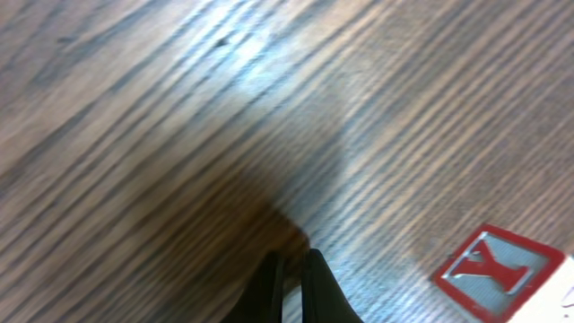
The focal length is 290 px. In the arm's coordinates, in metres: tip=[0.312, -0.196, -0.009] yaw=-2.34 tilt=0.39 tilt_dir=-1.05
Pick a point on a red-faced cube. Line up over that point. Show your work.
Red-faced cube: at (505, 277)
Spot straight below the gripper: (284, 261)
Gap right in the image ≈ 0.069 m
Gap up in the image ≈ -0.002 m
Image right, in the arm's axes = (cos(yaw), sin(yaw)) = (cos(-2.34), sin(-2.34)) = (-0.696, -0.718)
Image up, in the arm's axes = (-sin(yaw), cos(yaw)) = (0.718, -0.696)
Move = gap right × image right + gap up × image up = 0.069 × (-0.696, -0.718) + (-0.002) × (0.718, -0.696) = (-0.049, -0.048) m
Goal = tip + move = (0.312, -0.196) + (-0.049, -0.048) = (0.263, -0.244) m
Distance to move = √((-0.049)² + (-0.048)²) = 0.069 m
Already lined up (within 0.02 m)? 0.069 ≥ 0.02, so no
